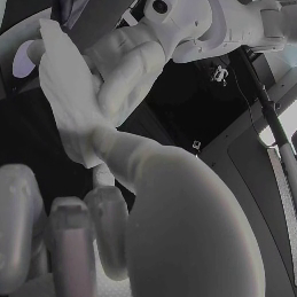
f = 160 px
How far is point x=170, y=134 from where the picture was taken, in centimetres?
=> approx. 278.4 cm
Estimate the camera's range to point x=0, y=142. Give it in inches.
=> approx. 18.6 in
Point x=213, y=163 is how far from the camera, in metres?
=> approx. 2.330 m
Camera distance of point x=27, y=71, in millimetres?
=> approx. 304 mm
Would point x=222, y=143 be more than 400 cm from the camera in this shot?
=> no
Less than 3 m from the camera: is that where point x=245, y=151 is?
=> yes
